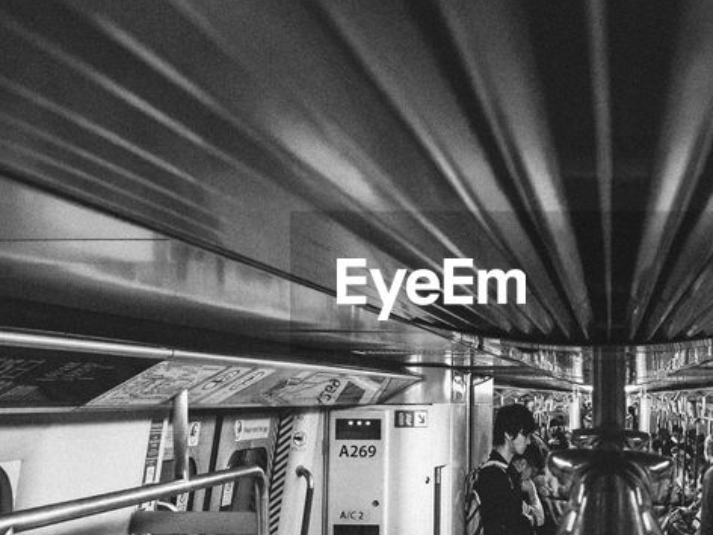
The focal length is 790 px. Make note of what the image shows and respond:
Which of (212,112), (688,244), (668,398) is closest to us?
(212,112)

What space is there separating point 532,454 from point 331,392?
5924mm

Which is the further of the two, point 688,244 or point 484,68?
point 688,244

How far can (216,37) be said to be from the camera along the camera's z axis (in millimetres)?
961

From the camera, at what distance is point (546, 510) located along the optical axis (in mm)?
10828

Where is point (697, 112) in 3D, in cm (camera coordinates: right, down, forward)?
(47, -22, 101)

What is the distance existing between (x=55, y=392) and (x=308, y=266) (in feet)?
4.35

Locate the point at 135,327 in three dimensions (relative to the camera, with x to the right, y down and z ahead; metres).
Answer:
(-0.65, 0.19, 2.81)

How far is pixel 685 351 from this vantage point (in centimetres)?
465

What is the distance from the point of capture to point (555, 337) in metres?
3.98

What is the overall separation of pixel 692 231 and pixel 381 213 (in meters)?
0.71

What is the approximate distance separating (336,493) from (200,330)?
9.28 feet

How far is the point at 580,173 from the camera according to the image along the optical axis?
4.27ft

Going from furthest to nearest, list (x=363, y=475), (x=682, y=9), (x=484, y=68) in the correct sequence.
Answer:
(x=363, y=475) → (x=484, y=68) → (x=682, y=9)

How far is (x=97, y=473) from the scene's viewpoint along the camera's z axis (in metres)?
3.74

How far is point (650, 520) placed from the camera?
49.8 ft

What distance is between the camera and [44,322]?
8.05 ft

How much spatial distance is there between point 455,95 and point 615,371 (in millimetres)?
9007

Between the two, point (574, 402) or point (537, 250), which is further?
point (574, 402)

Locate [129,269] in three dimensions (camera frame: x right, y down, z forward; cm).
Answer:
(-48, 1, 205)

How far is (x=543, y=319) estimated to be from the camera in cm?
317

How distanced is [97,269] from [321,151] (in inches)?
35.6

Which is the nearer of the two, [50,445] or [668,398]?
[50,445]
